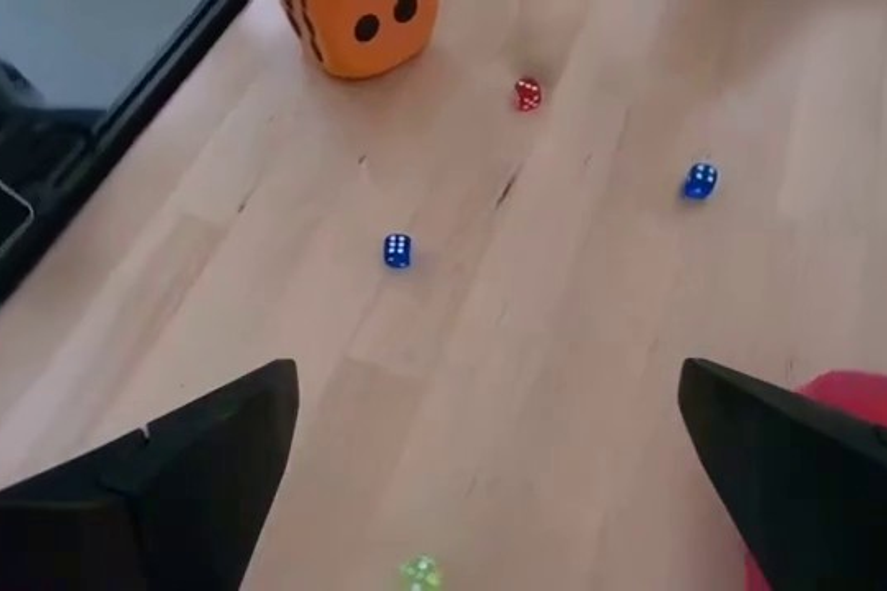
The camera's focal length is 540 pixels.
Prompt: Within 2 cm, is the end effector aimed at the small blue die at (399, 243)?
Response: no

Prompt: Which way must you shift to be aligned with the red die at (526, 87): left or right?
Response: right

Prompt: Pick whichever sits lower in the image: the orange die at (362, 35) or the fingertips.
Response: the fingertips

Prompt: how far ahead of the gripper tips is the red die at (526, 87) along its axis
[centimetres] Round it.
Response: 26

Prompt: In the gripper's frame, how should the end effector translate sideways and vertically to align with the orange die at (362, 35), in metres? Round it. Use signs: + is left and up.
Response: (0.06, 0.09)

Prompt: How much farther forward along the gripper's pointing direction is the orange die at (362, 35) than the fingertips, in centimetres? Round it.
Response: 25

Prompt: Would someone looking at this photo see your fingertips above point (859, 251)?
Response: no

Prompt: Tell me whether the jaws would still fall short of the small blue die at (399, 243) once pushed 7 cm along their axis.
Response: yes

